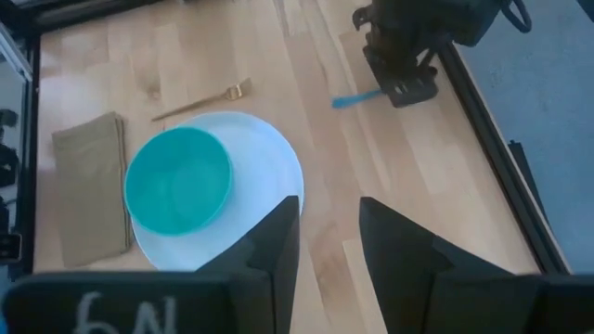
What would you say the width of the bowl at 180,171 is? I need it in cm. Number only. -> 14.3
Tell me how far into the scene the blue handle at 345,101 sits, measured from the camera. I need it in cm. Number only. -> 49.5
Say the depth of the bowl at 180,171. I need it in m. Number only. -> 0.464
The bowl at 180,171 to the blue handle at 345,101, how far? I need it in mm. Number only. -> 288
